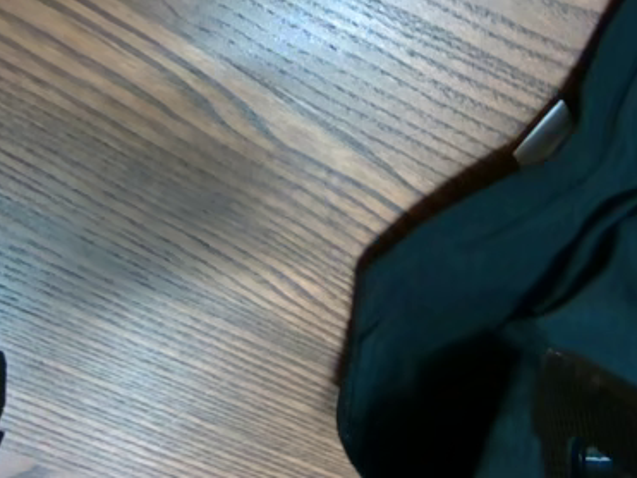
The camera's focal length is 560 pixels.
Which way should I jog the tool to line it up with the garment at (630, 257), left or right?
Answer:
right
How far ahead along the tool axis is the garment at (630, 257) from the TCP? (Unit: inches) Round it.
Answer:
roughly 4 in
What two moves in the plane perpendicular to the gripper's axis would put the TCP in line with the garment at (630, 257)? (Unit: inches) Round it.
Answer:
right 6 in / down 2 in
